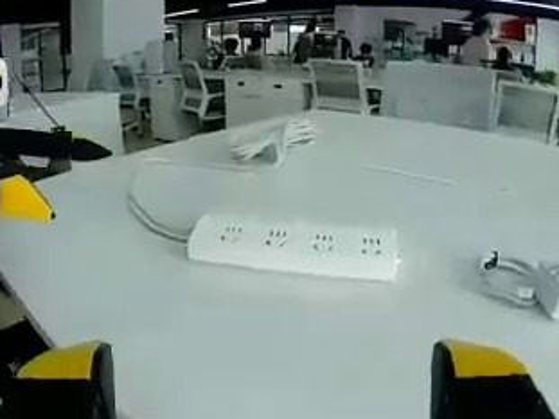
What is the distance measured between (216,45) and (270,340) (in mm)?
5232

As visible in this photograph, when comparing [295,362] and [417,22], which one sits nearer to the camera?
[295,362]

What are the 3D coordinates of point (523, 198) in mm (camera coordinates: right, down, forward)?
(403, -12, 534)

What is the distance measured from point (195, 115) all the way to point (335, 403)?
371.9cm

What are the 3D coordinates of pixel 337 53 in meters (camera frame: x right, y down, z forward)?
(0.747, -1.997, 4.551)

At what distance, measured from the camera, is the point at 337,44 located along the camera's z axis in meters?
4.551

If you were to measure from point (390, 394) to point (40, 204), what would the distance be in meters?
0.277

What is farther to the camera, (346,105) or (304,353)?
(346,105)

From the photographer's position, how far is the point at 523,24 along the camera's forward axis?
410.2 cm

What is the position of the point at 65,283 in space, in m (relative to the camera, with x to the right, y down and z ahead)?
(-0.209, 0.075, 0.327)

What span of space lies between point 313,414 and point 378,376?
0.055 m

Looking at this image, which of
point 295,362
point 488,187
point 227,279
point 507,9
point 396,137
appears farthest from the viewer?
point 507,9

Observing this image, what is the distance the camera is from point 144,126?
4300 mm

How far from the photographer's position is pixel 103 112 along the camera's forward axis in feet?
6.790

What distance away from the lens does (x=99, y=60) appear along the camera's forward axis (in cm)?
431.4

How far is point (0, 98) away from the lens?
0.276 metres

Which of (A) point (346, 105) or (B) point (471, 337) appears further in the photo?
(A) point (346, 105)

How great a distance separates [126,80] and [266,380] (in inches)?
187.06

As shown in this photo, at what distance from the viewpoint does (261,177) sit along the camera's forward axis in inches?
24.66

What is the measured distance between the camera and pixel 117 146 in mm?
2217

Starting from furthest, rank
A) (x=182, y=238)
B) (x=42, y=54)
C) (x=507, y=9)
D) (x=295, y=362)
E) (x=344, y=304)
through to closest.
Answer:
(x=42, y=54)
(x=507, y=9)
(x=182, y=238)
(x=344, y=304)
(x=295, y=362)

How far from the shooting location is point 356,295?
1.068 feet

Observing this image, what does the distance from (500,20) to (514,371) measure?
584.9 centimetres
